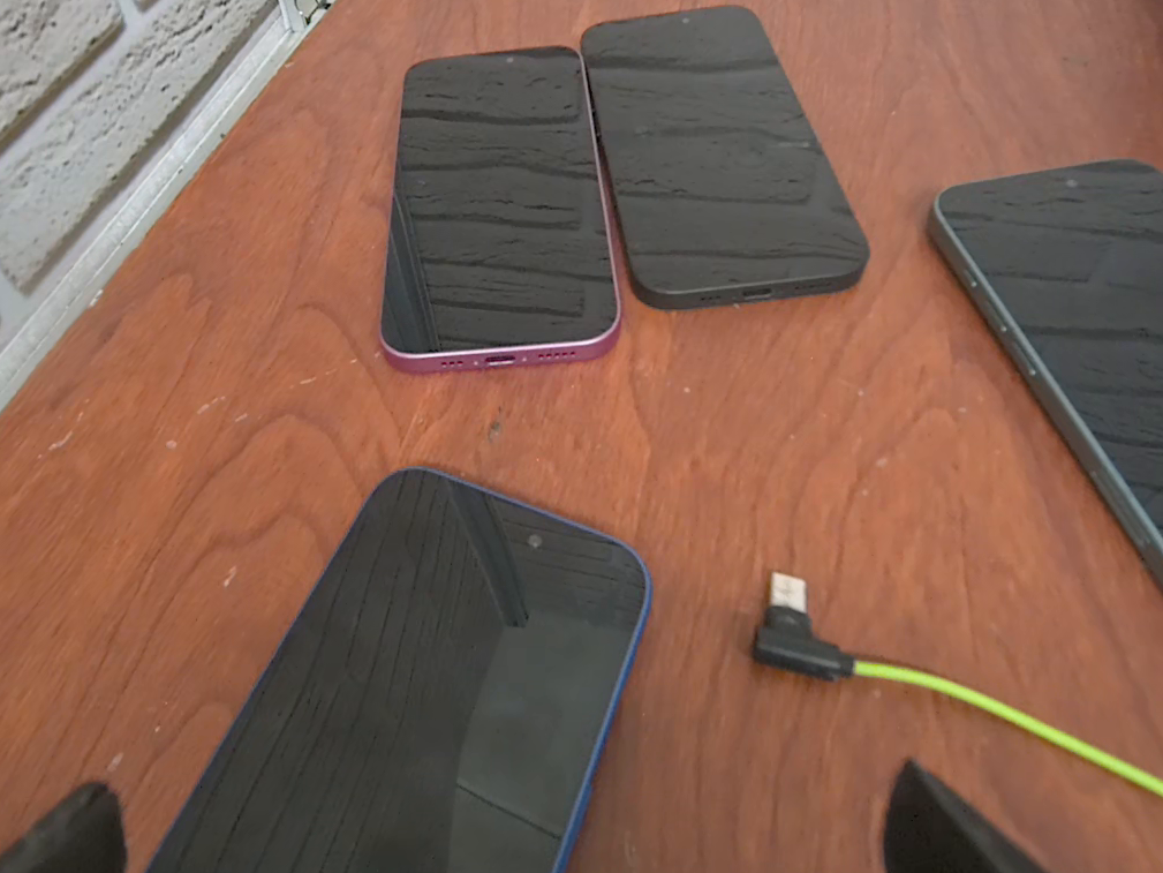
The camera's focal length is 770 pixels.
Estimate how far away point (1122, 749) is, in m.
0.153
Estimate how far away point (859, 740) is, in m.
0.159
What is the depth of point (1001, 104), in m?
0.288
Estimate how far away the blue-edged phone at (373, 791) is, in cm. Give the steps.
Actual size ≈ 7.6 cm
Edges: (224, 737), (566, 861)
Size in pixels = √((566 - 224)² + (861 - 737)²) = 364 px
Distance from the camera = focal length × actual size / size in pixels = 770 × 7.6 / 364 = 16.1 cm
